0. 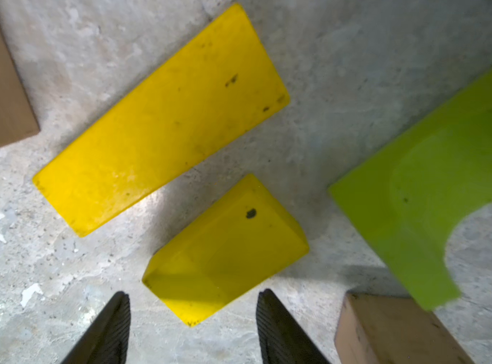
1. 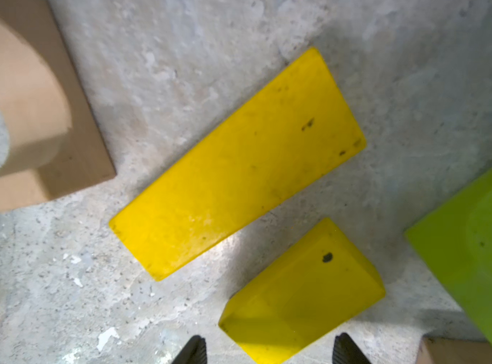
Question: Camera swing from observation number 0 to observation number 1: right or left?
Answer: left

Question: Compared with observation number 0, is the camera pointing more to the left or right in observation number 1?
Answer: left

